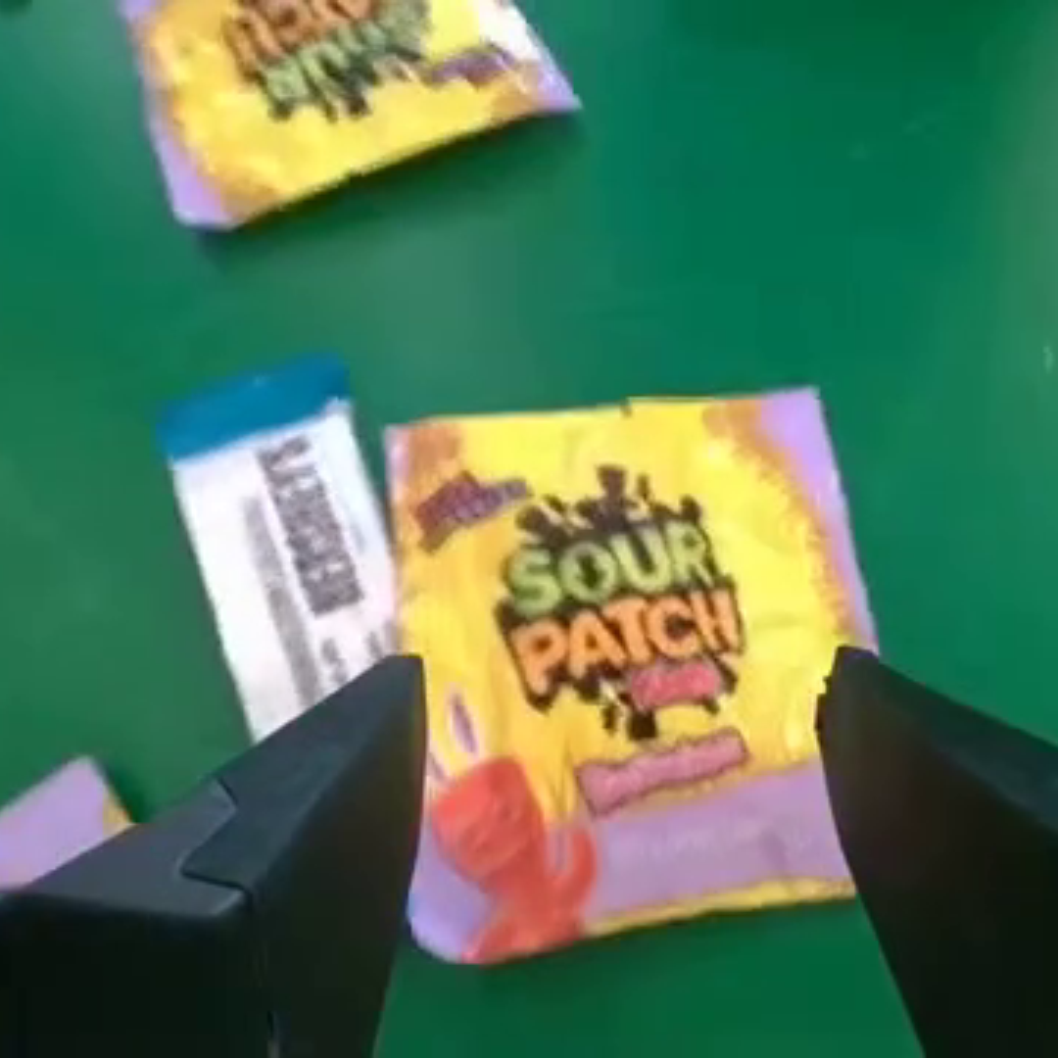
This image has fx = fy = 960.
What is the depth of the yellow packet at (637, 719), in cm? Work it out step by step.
Physical size ~ 8.0 cm
Endpoints: (623, 407), (647, 924)
Size in the image = sqrt((647 - 623)**2 + (924 - 407)**2) = 518 px
Distance from the camera = focal length * physical size / size in the image = 960 * 8.0 / 518 = 14.8 cm
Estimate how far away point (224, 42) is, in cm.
18.6
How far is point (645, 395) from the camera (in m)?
0.168
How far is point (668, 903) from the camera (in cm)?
13.3
